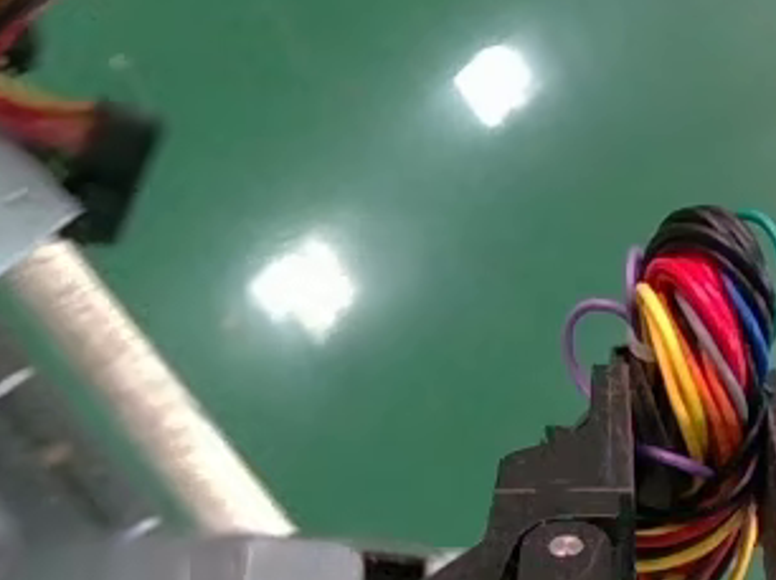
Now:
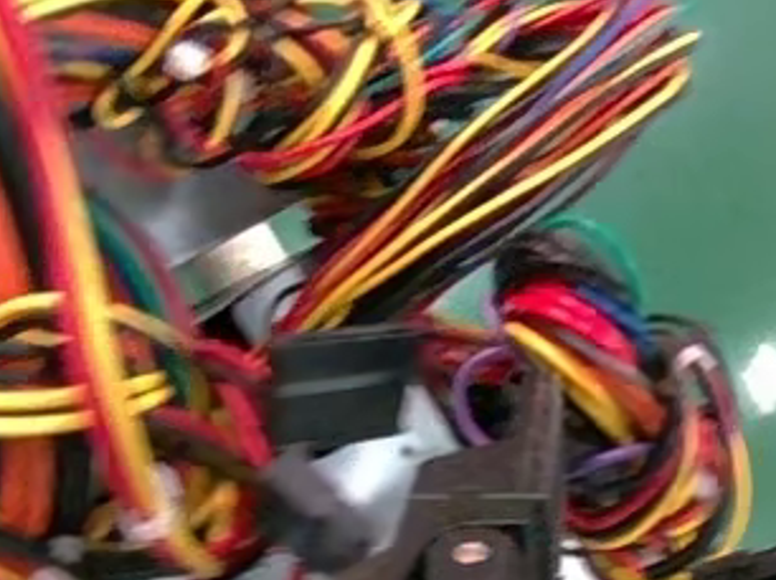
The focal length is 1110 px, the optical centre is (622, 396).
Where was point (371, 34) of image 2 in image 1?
out of view
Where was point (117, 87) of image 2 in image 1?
out of view
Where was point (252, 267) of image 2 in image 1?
out of view
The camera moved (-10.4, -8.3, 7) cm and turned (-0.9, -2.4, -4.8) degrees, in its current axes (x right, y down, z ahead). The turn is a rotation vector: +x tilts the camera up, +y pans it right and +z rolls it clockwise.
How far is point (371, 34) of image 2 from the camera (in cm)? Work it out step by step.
In image 1: out of view, so can't triangulate
Depth by eye ≈ 18.6 cm
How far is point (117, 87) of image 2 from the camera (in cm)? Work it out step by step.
In image 1: out of view, so can't triangulate
Depth by eye ≈ 16.9 cm
